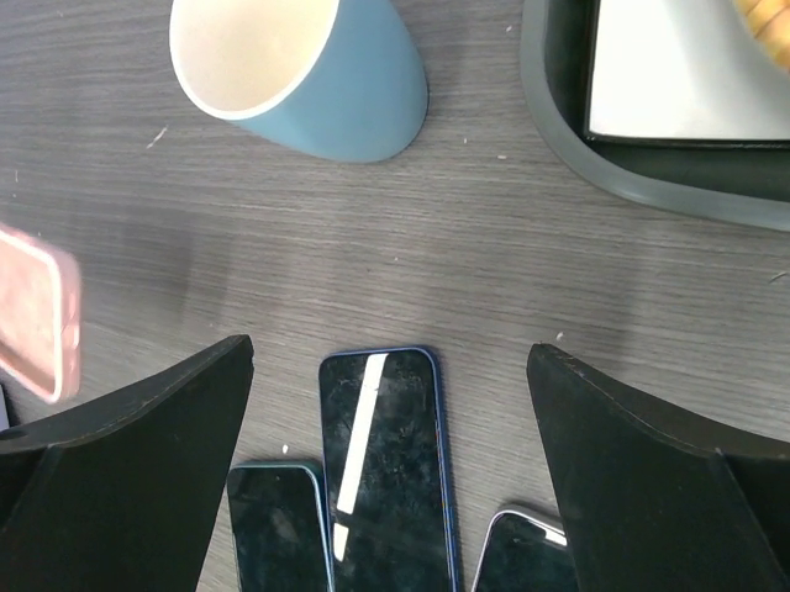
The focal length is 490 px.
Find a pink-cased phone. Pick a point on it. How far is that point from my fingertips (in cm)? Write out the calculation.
Where the fingertips would meet: at (387, 353), depth ~ 14.9 cm
Pink-cased phone: at (40, 274), depth ~ 23.6 cm
Forward = object depth - fingertip depth = 23.6 - 14.9 = 8.7 cm
Right of the fingertips ~ -17.3 cm
Down from the fingertips ~ -2.8 cm
Total distance = sqrt(forward**2 + right**2 + down**2) = sqrt(8.7**2 + (-17.3)**2 + (-2.8)**2) = 19.6 cm
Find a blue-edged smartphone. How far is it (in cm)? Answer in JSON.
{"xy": [383, 410], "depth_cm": 25.2}
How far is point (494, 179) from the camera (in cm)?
23.7
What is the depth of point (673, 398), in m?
0.200
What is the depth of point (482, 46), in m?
0.242
